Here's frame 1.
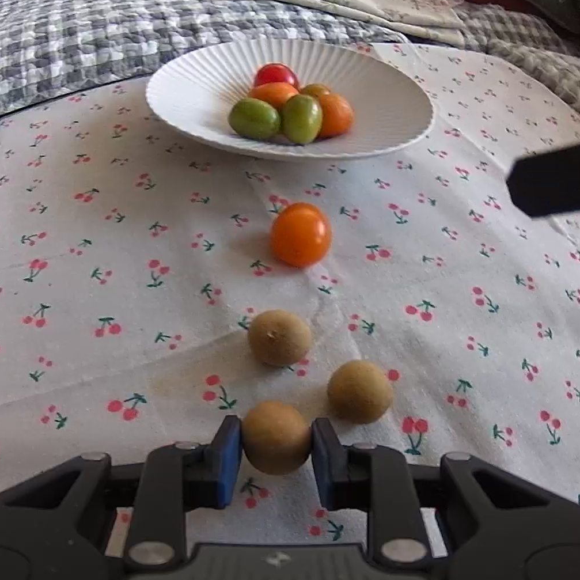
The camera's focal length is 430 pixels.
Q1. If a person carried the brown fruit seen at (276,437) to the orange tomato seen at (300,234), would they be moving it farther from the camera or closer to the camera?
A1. farther

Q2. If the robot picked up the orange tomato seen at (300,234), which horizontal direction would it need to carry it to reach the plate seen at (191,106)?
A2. left

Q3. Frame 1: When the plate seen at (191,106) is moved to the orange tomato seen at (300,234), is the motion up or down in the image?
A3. down

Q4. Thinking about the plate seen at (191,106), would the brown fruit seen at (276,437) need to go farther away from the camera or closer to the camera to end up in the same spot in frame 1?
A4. farther

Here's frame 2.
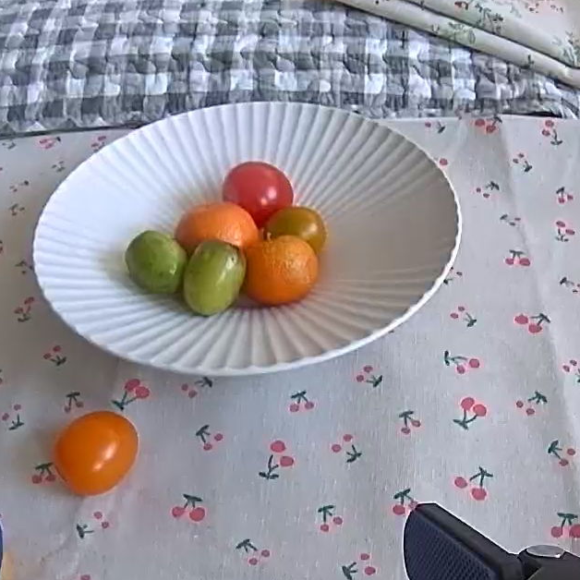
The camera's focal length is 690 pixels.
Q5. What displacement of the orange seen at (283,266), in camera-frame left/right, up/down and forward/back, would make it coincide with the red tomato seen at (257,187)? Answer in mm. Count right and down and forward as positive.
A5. -9, -47, 41

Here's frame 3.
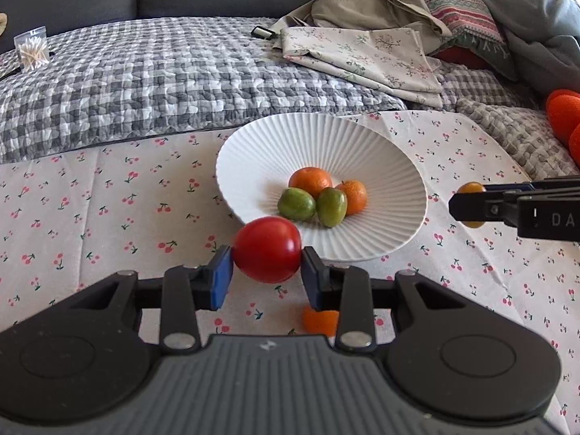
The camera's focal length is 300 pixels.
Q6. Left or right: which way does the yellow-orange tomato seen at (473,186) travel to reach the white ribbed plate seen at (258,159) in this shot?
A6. left

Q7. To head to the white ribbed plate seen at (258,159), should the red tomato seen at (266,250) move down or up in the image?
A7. up

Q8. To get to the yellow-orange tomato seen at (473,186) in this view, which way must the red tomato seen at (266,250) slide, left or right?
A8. right

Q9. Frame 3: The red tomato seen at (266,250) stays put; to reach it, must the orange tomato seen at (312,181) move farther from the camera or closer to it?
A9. closer

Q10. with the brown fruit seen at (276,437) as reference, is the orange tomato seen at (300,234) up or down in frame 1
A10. up

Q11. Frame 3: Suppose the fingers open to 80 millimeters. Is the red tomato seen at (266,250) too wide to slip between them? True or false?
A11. false

